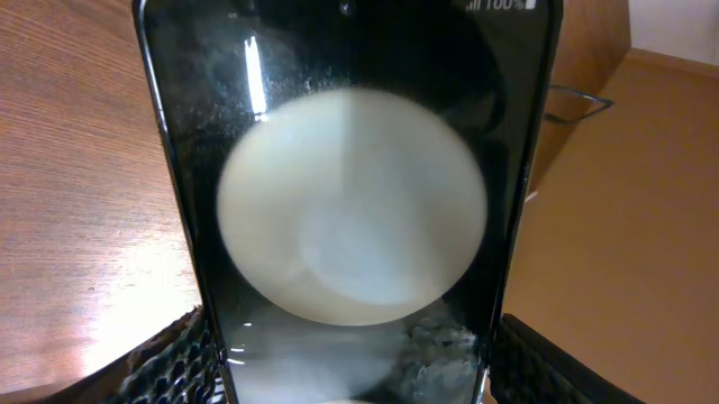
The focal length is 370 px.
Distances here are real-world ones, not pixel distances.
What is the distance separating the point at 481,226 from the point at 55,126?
258 mm

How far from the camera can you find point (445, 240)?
82 mm

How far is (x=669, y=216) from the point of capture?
69.7 centimetres

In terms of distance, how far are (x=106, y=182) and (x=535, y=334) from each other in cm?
28.1

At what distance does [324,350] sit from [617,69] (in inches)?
38.78

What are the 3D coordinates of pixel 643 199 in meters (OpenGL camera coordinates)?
(0.571, 0.007, -0.729)

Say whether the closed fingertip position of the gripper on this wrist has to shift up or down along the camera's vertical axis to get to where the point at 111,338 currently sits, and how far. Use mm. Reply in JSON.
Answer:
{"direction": "down", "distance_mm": 88}

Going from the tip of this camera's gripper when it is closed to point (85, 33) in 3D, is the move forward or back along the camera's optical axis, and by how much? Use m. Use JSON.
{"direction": "forward", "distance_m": 0.111}

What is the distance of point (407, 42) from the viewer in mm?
67

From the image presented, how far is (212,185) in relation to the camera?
76mm

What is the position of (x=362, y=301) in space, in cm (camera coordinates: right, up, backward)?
(0.0, -2.4, -8.9)

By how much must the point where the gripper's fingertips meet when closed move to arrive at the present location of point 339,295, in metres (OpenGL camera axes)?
(-0.004, 0.011, 0.007)

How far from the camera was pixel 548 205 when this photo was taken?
850 mm

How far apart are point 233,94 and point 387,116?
0.098 feet

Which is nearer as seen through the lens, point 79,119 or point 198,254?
point 198,254

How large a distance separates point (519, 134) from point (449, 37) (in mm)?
24

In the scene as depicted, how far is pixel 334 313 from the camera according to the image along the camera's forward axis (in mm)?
90

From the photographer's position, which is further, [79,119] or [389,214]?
[79,119]

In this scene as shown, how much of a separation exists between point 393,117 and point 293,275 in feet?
0.14

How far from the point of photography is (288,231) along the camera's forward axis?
0.08 meters

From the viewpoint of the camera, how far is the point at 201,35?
0.214 ft

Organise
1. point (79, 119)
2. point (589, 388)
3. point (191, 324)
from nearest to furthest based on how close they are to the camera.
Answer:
point (589, 388), point (191, 324), point (79, 119)

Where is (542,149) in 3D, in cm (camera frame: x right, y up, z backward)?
(38.9, 11.3, -77.8)

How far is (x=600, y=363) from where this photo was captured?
716mm

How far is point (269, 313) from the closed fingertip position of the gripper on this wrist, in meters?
0.02

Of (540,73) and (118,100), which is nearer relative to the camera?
(540,73)

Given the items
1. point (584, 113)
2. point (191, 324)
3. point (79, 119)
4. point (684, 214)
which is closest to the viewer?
point (191, 324)
